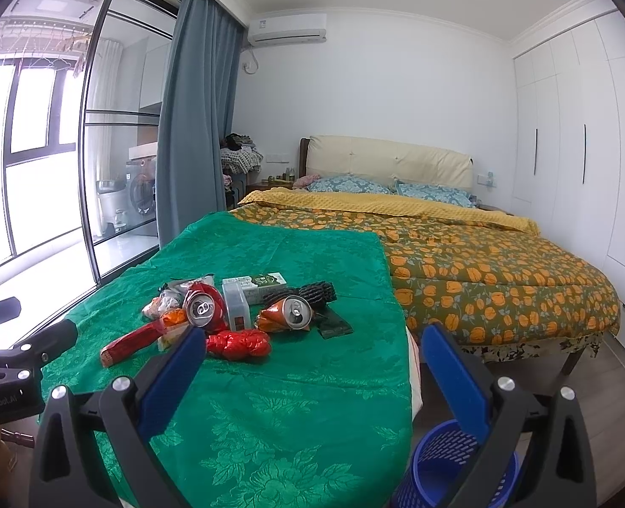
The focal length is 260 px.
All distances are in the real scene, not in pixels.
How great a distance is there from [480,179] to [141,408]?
2.990m

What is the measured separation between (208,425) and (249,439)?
50 mm

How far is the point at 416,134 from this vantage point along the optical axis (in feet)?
7.478

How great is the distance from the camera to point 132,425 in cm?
4.5

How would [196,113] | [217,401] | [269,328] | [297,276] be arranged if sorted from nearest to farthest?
[217,401] → [269,328] → [297,276] → [196,113]

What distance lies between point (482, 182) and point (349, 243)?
2.351 meters

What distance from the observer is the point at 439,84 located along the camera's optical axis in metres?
2.028

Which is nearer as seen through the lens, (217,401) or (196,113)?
(217,401)

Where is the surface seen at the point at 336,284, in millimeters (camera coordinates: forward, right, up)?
(590, 55, -68)

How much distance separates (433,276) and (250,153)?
2.297m

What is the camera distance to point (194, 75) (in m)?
1.577

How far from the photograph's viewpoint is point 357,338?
0.404m

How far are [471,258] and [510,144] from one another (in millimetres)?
2401

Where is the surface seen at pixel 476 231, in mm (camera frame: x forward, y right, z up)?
(1108, 814, 112)

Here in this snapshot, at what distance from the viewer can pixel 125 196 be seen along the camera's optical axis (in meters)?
2.324

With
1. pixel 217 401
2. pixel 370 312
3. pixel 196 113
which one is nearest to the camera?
pixel 217 401

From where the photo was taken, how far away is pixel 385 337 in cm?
39.7

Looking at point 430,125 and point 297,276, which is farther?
point 430,125

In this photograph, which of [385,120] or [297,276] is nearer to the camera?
[297,276]

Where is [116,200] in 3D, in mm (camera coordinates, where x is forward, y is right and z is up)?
(2356, -2275, 630)

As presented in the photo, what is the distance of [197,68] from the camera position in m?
1.572

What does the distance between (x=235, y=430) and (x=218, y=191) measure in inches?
86.49

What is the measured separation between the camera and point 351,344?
15.30 inches
